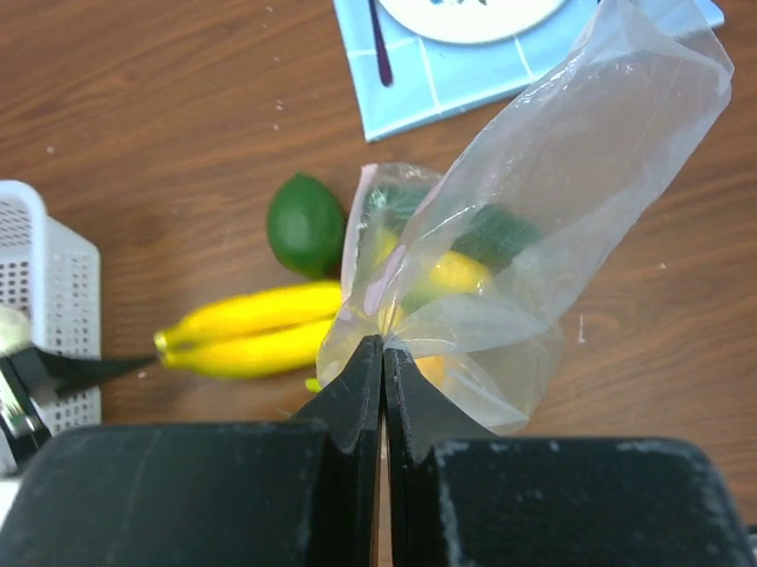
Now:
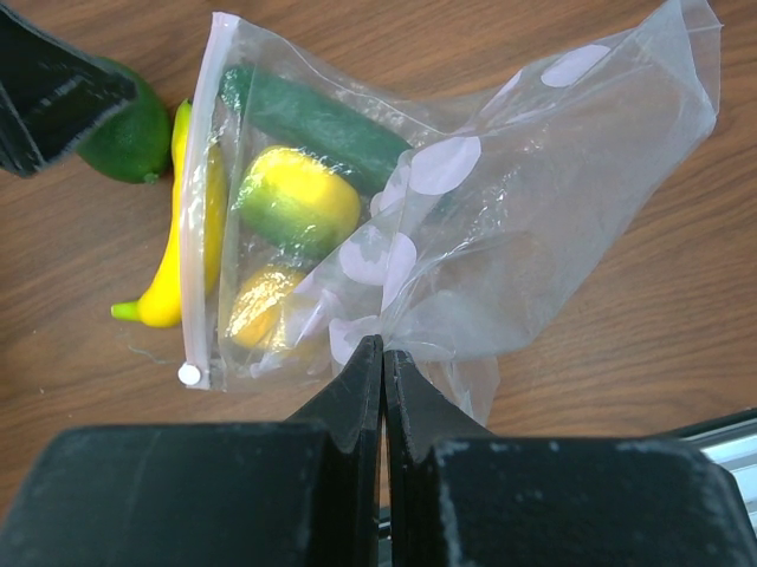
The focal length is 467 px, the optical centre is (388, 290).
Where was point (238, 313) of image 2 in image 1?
hidden
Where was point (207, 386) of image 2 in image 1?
hidden
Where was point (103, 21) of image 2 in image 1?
[285, 154]
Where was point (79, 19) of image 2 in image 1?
[267, 151]
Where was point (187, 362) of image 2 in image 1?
hidden
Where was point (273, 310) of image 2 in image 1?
hidden
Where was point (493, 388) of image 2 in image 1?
hidden
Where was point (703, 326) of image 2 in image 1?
out of view
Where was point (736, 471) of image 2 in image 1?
out of view
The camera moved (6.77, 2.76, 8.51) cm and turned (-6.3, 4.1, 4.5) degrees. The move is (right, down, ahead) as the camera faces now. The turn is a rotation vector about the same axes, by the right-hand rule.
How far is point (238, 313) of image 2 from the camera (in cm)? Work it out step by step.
Match in image 1: hidden, so can't triangulate
Estimated depth ≈ 30.2 cm
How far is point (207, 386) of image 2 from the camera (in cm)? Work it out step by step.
Match in image 1: hidden, so can't triangulate
Estimated depth ≈ 33.7 cm
